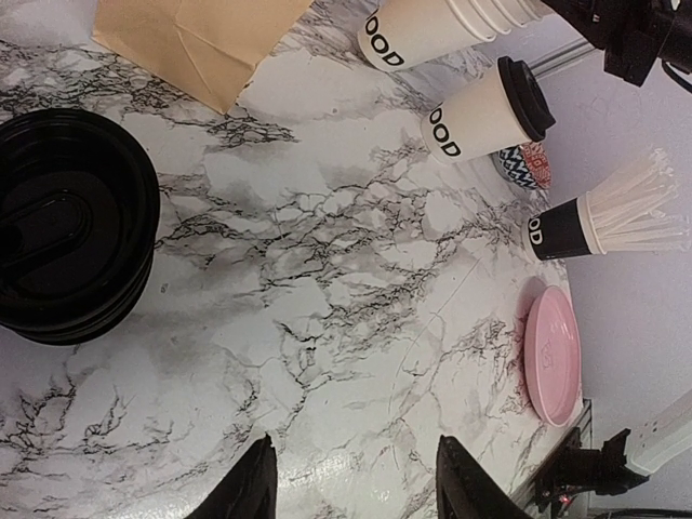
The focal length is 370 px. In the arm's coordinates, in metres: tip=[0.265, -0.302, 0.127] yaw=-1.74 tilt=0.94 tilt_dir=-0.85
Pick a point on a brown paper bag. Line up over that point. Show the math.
Brown paper bag: pixel (205, 45)
Going straight down, the gripper lands at: (215, 406)
Offset right in the picture ~ -0.045 m
Offset up in the picture ~ 0.186 m
Picture right, in the arm's axes = (cos(yaw), sin(yaw)) = (cos(-1.74), sin(-1.74)) = (-0.168, -0.986)
Picture up, in the arm's axes = (-sin(yaw), cos(yaw)) = (0.986, -0.168)
Move = offset right * picture right + offset up * picture up = -0.045 * (-0.168, -0.986) + 0.186 * (0.986, -0.168) = (0.191, 0.013) m
Target = tip + move = (0.265, -0.302) + (0.191, 0.013) = (0.456, -0.289) m
Distance to move = sqrt(0.191**2 + 0.013**2) = 0.191 m
Lined up before moving (within 0.02 m)? 0.191 >= 0.02, so no
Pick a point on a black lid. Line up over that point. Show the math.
Black lid: pixel (524, 94)
Going straight down, the gripper lands at: (215, 406)
Offset right in the picture ~ 0.200 m
Offset up in the picture ~ 0.244 m
Picture right, in the arm's axes = (cos(yaw), sin(yaw)) = (cos(-1.74), sin(-1.74)) = (-0.168, -0.986)
Picture up, in the arm's axes = (-sin(yaw), cos(yaw)) = (0.986, -0.168)
Move = offset right * picture right + offset up * picture up = 0.200 * (-0.168, -0.986) + 0.244 * (0.986, -0.168) = (0.207, -0.238) m
Target = tip + move = (0.265, -0.302) + (0.207, -0.238) = (0.472, -0.540) m
Distance to move = sqrt(0.207**2 + (-0.238)**2) = 0.315 m
Lined up before moving (within 0.02 m)? 0.315 >= 0.02, so no
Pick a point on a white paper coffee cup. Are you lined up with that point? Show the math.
White paper coffee cup: pixel (409, 32)
Going straight down, the gripper lands at: (215, 406)
Offset right in the picture ~ 0.108 m
Offset up in the picture ~ 0.292 m
Picture right, in the arm's axes = (cos(yaw), sin(yaw)) = (cos(-1.74), sin(-1.74)) = (-0.168, -0.986)
Picture up, in the arm's axes = (-sin(yaw), cos(yaw)) = (0.986, -0.168)
Move = offset right * picture right + offset up * picture up = 0.108 * (-0.168, -0.986) + 0.292 * (0.986, -0.168) = (0.270, -0.156) m
Target = tip + move = (0.265, -0.302) + (0.270, -0.156) = (0.535, -0.458) m
Distance to move = sqrt(0.270**2 + (-0.156)**2) = 0.312 m
Lined up (within 0.02 m)? 0.312 >= 0.02, so no
